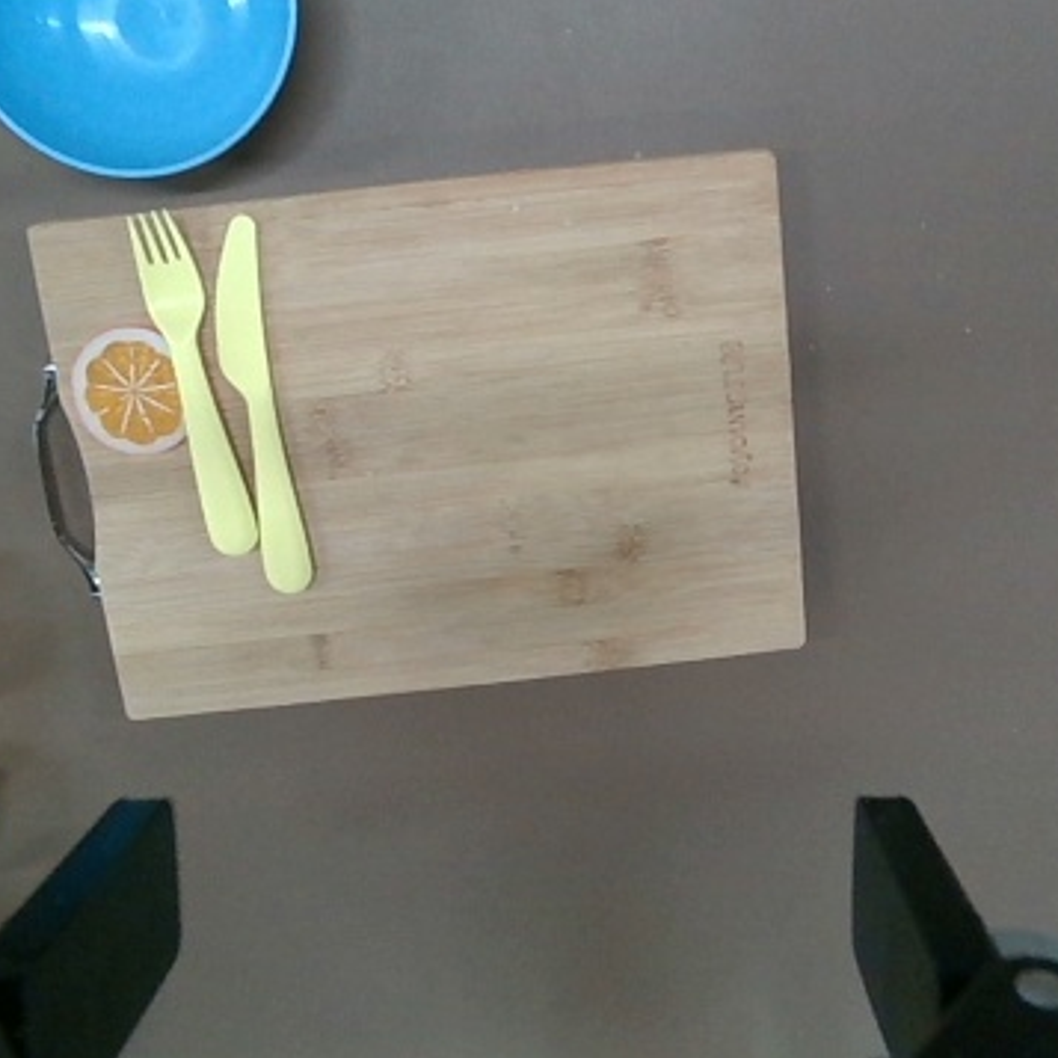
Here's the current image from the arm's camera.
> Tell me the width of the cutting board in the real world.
32.2cm
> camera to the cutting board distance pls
52.9cm
